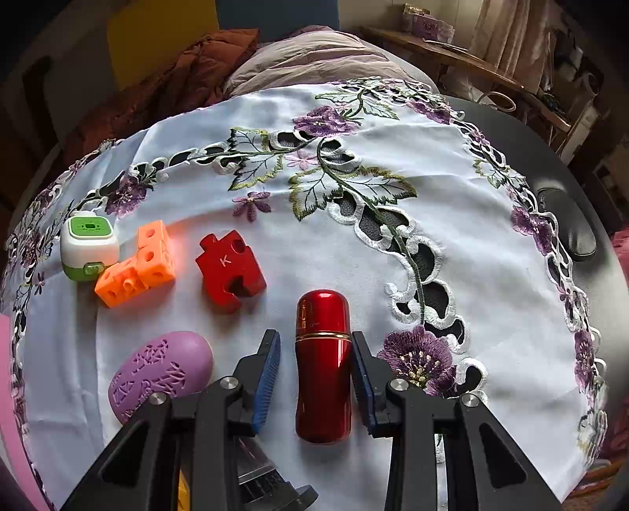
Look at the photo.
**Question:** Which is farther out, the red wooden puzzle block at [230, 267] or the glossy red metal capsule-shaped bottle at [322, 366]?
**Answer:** The red wooden puzzle block

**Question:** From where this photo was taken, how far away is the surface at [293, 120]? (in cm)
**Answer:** 20.6 centimeters

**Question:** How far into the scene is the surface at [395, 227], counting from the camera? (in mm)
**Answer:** 152 millimeters

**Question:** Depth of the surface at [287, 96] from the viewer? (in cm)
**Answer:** 23.2 centimeters

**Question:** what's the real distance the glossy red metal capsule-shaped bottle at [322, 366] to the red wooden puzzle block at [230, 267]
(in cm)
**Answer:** 7.2 centimeters

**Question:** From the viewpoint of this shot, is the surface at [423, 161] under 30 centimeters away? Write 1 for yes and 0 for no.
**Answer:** 1

